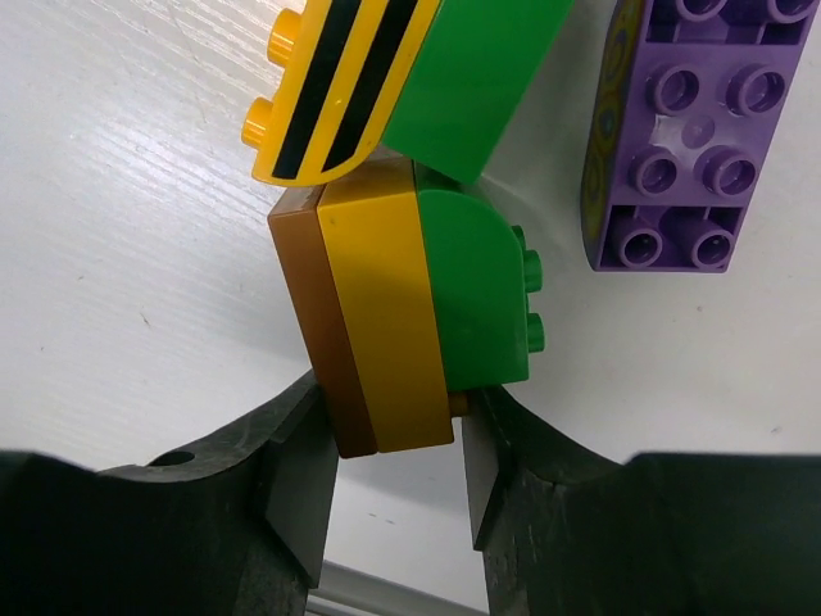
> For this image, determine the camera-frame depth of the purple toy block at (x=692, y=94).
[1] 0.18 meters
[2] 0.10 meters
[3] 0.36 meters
2
